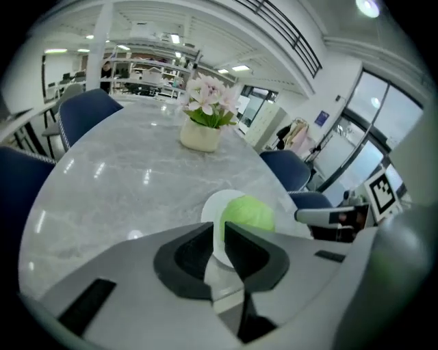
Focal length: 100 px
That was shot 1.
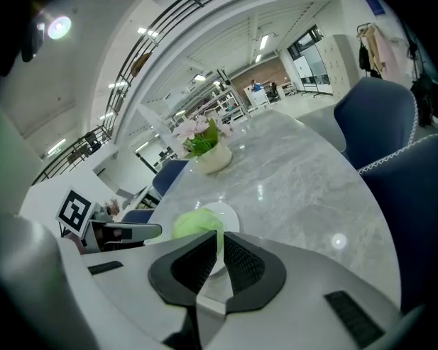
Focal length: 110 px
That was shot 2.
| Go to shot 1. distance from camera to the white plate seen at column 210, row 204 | 186mm. |
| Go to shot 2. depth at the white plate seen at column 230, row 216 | 194mm. |
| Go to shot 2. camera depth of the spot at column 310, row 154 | 185mm. |
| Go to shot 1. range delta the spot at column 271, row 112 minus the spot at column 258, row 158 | 2598mm. |
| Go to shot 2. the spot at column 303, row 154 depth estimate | 196mm. |
